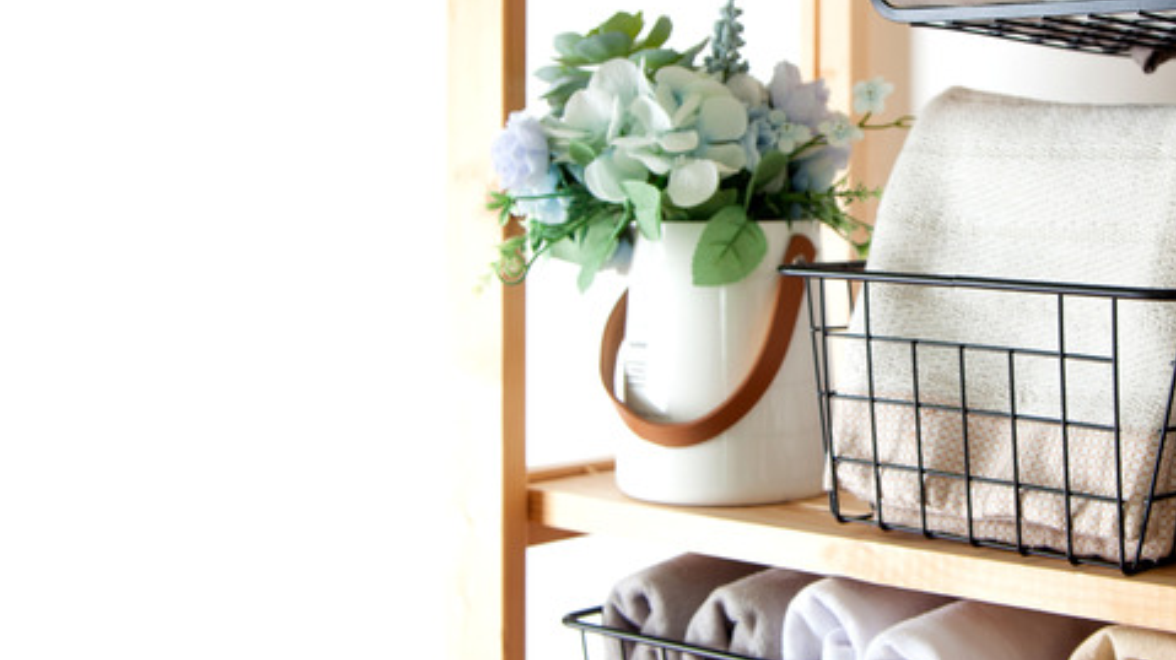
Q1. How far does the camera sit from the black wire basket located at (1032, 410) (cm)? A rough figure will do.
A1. 151 centimeters

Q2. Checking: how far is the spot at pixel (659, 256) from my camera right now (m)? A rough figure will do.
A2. 1.68 meters

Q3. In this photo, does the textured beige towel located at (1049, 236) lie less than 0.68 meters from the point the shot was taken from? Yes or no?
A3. no

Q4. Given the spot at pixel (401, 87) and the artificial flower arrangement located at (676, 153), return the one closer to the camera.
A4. the artificial flower arrangement located at (676, 153)

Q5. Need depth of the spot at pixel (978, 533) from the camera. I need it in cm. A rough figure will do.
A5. 153 centimeters

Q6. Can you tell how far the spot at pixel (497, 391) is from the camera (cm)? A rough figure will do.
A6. 170 centimeters

